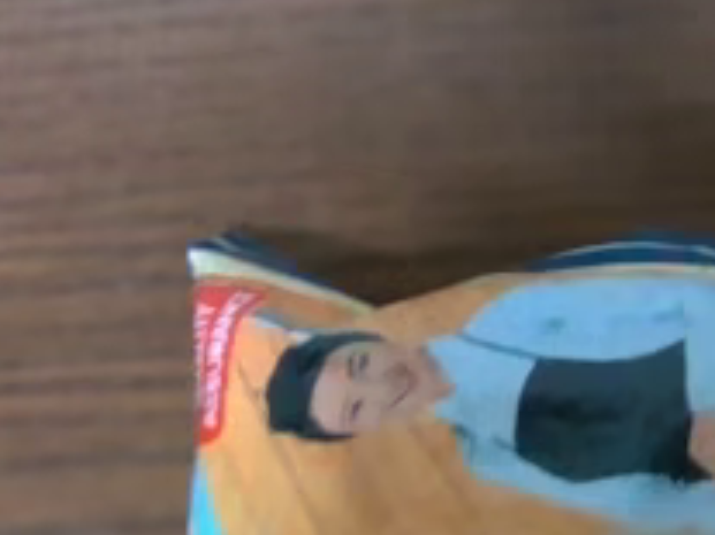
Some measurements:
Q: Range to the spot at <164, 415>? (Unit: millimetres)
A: 213 mm.
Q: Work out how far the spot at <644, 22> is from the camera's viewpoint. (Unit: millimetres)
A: 227 mm.
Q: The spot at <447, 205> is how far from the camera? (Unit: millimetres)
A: 219 mm.
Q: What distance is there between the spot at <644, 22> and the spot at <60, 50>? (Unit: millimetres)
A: 114 mm.
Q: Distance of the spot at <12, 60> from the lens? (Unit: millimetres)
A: 238 mm.
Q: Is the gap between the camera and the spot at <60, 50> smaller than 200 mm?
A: No.
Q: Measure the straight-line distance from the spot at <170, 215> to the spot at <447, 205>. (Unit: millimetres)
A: 51 mm.
